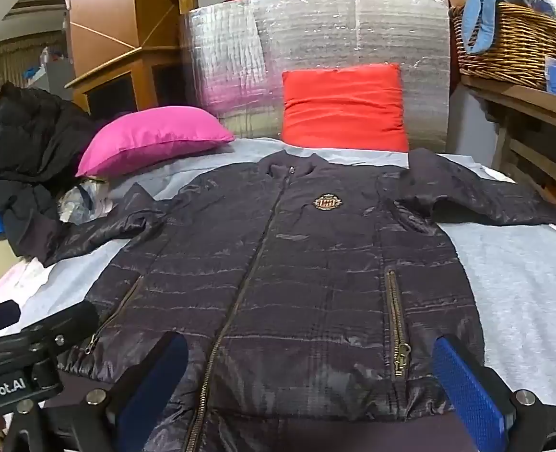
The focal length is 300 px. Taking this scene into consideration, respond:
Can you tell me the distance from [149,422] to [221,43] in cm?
120.2

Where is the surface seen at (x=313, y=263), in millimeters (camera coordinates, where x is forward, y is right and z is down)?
(360, 43, 46)

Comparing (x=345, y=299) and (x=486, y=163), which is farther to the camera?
(x=486, y=163)

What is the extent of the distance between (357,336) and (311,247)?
15.2 cm

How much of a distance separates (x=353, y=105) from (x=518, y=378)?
87.1 centimetres

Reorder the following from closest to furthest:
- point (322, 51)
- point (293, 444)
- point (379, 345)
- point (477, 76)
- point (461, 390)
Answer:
1. point (461, 390)
2. point (293, 444)
3. point (379, 345)
4. point (477, 76)
5. point (322, 51)

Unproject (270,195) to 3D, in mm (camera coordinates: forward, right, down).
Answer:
(549, -15, -58)

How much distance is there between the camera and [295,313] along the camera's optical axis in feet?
0.964

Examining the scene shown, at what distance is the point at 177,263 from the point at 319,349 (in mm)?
243

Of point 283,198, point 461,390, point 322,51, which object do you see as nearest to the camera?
point 461,390

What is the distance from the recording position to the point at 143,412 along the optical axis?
0.221 feet

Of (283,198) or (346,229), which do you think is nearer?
(346,229)

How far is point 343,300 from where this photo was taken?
0.299 metres

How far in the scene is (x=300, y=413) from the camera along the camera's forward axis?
20.4 centimetres

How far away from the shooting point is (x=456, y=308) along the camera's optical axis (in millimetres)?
261

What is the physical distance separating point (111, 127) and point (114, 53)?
1.620 feet

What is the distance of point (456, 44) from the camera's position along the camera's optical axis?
738 mm

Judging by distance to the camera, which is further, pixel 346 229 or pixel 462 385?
pixel 346 229

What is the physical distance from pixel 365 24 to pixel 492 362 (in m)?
1.053

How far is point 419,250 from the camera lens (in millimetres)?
343

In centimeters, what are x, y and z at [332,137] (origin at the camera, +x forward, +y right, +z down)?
(85.3, 16.0, -26.9)

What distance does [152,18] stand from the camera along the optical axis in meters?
0.865

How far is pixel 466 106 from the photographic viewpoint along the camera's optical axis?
0.887m
